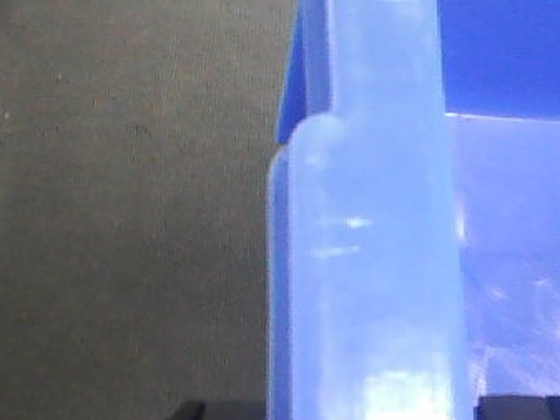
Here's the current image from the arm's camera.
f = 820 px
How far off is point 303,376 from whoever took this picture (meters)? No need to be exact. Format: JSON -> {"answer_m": 0.09}
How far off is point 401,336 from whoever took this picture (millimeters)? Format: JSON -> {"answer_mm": 88}
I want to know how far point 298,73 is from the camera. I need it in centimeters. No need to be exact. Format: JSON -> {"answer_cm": 15}
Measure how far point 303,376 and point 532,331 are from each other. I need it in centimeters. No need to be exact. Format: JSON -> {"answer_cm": 23}
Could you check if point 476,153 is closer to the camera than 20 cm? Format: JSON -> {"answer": false}
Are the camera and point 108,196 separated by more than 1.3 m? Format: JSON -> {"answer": false}
